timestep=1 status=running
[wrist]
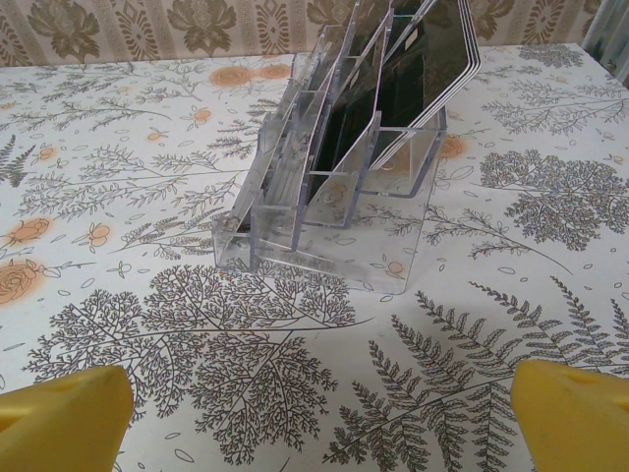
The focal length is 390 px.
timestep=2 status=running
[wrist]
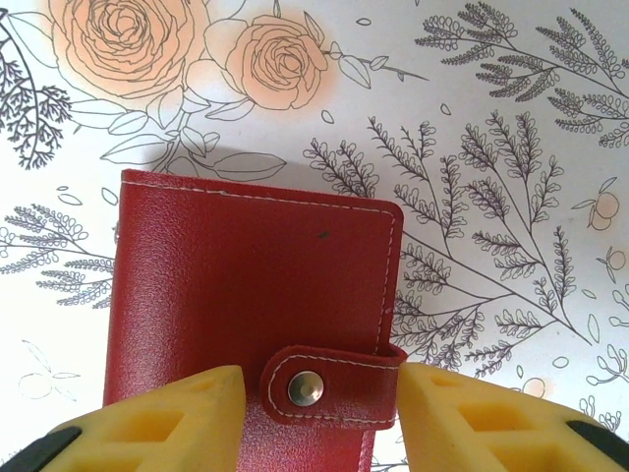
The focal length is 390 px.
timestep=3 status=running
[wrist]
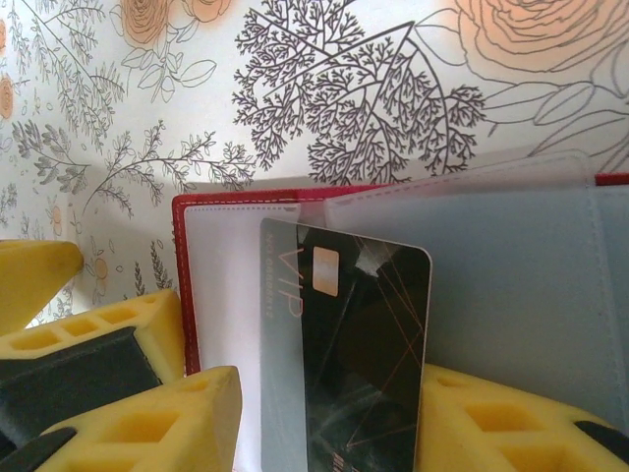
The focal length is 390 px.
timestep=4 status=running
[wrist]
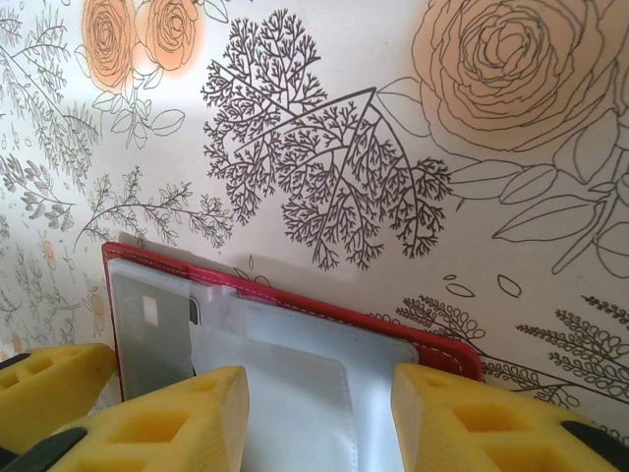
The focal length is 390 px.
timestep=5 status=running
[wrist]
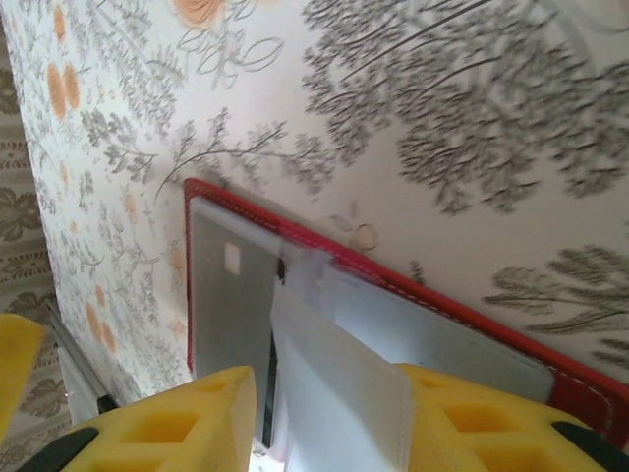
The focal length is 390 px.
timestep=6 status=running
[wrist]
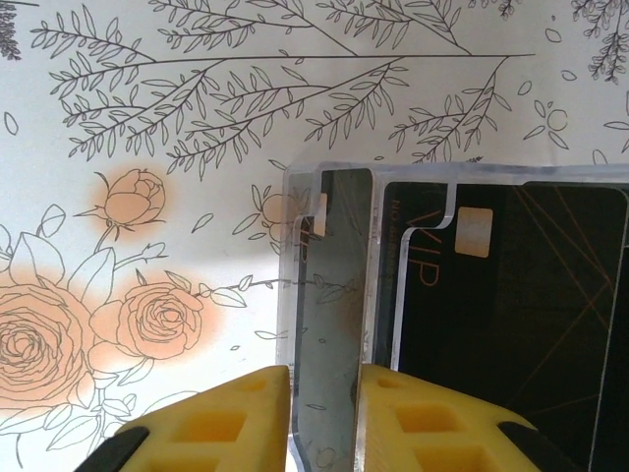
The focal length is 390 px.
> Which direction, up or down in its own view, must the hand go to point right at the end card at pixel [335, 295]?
up
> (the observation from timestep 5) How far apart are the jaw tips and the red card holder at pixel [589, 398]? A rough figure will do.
6 centimeters
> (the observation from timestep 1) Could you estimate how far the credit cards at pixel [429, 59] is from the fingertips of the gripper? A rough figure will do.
13 centimeters
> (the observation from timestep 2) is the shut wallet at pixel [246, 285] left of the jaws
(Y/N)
Y
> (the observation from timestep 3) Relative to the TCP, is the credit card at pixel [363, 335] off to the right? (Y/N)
Y
